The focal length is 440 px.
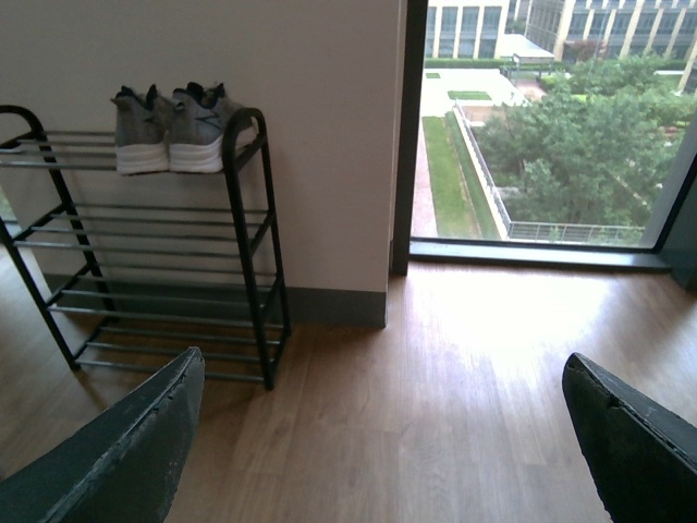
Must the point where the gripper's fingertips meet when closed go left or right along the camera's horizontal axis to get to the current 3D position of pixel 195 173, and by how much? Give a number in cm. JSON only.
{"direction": "left", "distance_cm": 25.6}

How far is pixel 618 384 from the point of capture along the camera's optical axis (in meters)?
0.09

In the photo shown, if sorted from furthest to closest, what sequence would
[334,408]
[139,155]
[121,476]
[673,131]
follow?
[673,131], [334,408], [139,155], [121,476]

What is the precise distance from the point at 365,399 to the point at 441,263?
0.60m

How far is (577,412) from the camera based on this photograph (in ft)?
0.31

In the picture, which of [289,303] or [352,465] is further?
[289,303]

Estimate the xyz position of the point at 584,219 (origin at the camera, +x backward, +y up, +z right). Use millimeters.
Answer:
(-1331, 145, 727)

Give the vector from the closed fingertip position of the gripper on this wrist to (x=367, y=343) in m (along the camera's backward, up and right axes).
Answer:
(-0.999, -0.173, 0.039)

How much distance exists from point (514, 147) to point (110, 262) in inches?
43.95

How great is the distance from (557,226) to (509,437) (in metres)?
0.74

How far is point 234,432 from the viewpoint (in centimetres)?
88.3

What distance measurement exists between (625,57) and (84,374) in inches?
60.11

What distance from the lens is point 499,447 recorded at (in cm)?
85.6

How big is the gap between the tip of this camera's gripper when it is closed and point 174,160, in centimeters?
68.2

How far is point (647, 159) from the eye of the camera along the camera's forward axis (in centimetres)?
121.9

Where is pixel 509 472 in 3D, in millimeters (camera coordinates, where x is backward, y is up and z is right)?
(-812, -388, 302)

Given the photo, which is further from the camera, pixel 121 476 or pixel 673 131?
pixel 673 131

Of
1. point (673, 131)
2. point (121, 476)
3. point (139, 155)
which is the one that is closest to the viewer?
point (121, 476)

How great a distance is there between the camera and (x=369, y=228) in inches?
36.93

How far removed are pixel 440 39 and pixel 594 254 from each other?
0.81 m

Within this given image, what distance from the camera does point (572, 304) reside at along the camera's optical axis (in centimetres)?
123.4

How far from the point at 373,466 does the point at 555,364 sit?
531mm

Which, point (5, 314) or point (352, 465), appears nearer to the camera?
point (352, 465)

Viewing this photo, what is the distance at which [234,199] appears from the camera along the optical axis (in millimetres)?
710

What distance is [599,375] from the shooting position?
8.8cm

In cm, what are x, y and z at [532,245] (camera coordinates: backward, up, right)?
(-138.0, 6.7, 58.5)

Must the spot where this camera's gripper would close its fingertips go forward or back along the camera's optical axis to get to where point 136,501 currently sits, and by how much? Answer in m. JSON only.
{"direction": "back", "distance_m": 0.026}
